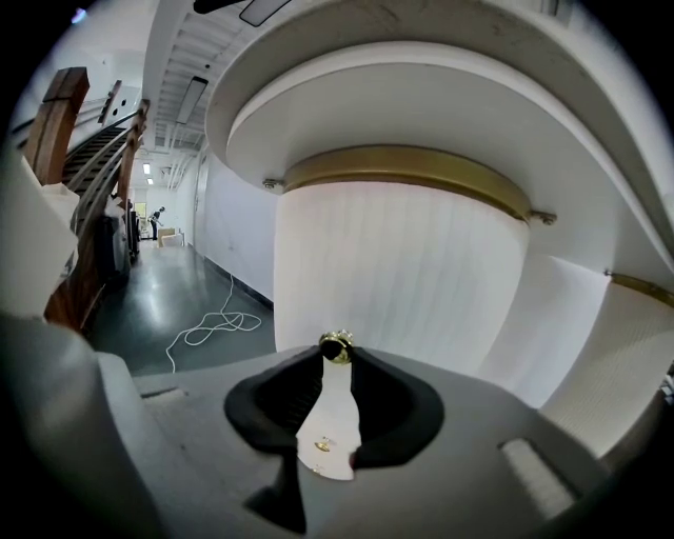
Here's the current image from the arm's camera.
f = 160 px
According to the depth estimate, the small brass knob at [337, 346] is 4.0in from the camera.
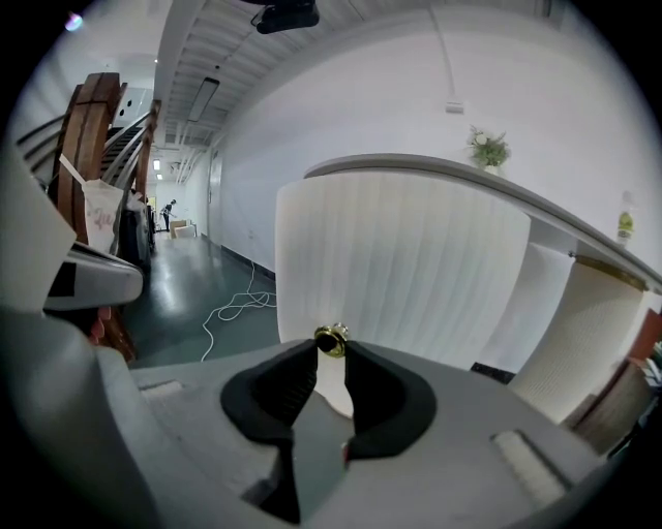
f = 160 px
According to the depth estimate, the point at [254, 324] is 35.1in from the camera.
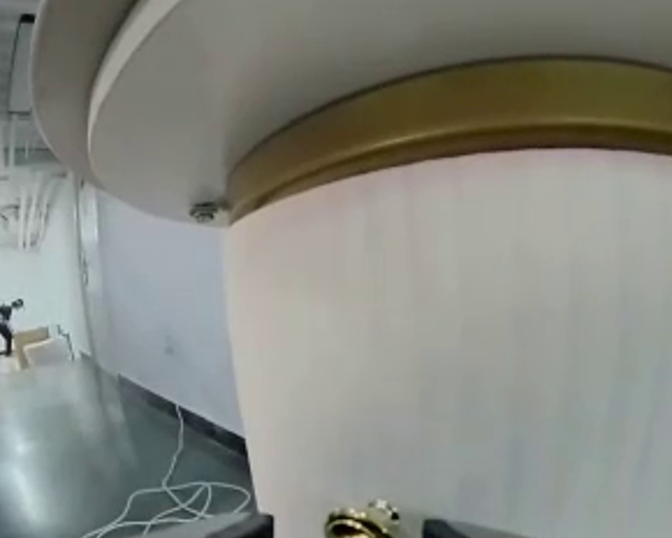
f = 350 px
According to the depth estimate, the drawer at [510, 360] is 3.7in from the camera.
